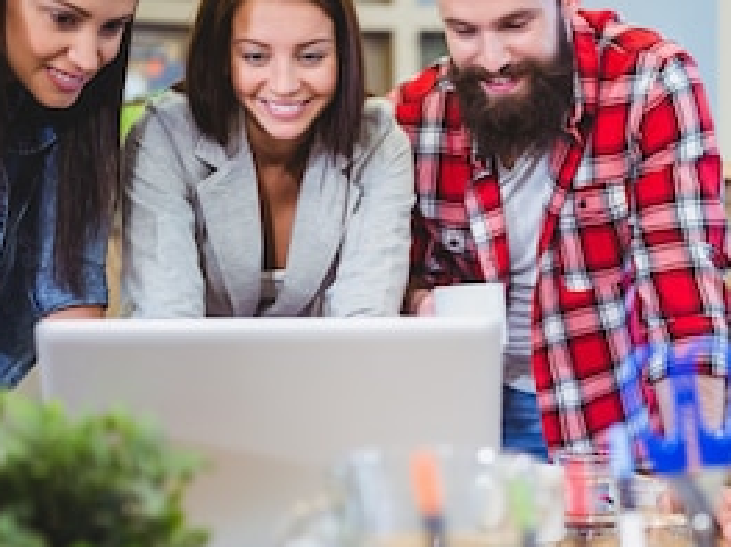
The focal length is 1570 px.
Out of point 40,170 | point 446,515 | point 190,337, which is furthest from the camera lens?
point 40,170

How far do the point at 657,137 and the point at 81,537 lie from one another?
164 cm

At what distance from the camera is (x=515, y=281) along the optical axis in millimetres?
2430

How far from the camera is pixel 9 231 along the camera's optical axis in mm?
2112

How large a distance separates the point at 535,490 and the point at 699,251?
1.30 meters

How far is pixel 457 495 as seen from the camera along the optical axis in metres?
1.09

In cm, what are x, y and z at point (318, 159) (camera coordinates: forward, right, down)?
(217, -6, -15)

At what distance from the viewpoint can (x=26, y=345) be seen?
2263 mm

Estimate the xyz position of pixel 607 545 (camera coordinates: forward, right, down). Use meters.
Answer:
(1.59, 0.25, 0.28)

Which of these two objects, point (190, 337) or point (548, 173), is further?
point (548, 173)

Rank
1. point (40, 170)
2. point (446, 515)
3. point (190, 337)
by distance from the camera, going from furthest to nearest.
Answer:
point (40, 170), point (190, 337), point (446, 515)

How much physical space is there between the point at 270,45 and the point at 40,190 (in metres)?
0.37

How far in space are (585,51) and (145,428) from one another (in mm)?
1619

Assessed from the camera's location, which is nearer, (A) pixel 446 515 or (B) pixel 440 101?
(A) pixel 446 515

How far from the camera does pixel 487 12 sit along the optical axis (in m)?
2.27

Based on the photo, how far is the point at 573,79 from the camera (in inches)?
94.8

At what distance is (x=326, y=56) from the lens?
212 cm

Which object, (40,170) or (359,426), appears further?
(40,170)

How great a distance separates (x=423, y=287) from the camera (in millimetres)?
2437

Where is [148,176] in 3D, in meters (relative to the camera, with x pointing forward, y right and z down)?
(2.13, -0.29, -0.13)

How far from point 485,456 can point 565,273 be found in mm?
1298

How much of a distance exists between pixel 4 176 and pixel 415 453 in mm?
1156

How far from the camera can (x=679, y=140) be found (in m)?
2.39
